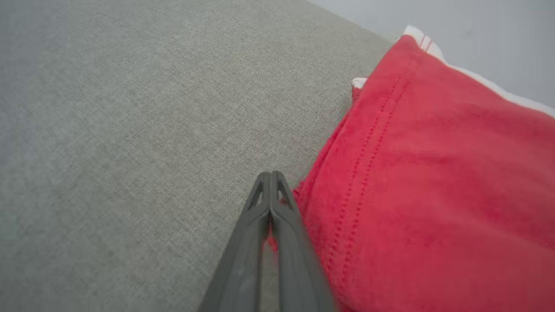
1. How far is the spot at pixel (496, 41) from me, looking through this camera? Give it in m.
0.297 metres.
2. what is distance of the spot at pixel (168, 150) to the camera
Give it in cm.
12.3 centimetres.
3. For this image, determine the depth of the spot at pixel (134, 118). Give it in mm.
132 millimetres.
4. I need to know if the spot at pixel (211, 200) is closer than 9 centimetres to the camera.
No.
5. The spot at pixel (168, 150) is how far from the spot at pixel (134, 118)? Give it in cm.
3.5 centimetres.
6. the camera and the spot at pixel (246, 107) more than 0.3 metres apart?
No.
